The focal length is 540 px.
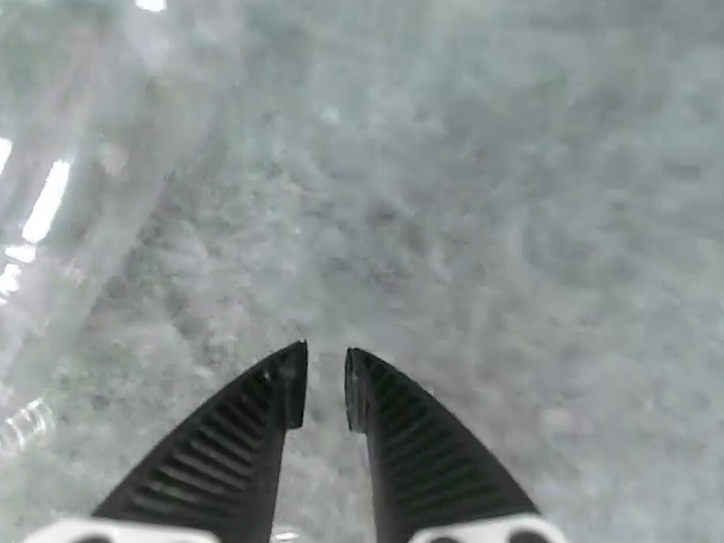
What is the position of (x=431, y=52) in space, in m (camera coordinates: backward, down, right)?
(-0.114, -0.046, 0.015)

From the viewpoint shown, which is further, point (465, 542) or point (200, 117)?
point (200, 117)

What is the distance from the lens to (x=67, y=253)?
128 mm

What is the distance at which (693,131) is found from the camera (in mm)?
121

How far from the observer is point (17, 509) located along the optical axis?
15.7 centimetres

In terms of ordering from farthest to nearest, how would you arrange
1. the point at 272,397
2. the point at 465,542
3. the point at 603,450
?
the point at 603,450
the point at 272,397
the point at 465,542

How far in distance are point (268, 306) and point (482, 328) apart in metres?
0.06

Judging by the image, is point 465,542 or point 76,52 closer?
point 465,542

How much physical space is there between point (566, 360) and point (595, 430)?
0.03 meters

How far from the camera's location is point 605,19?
0.11 meters

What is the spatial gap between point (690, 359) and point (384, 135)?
0.327 ft

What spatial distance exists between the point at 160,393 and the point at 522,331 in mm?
96

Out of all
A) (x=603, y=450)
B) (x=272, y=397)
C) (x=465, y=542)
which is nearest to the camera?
(x=465, y=542)

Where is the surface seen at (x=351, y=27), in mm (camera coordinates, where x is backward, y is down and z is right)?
(-112, -50, -2)

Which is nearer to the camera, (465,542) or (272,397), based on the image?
(465,542)

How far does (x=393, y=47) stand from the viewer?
11.3cm

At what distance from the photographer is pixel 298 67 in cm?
11.4

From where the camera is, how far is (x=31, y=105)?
0.381ft

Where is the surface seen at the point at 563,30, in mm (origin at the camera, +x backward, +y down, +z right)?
(-113, -50, 42)

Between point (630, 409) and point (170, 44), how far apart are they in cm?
14.6

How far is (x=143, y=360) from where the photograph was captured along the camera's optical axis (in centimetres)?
13.9

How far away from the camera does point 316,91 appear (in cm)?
11.6

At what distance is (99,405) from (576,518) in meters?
0.14
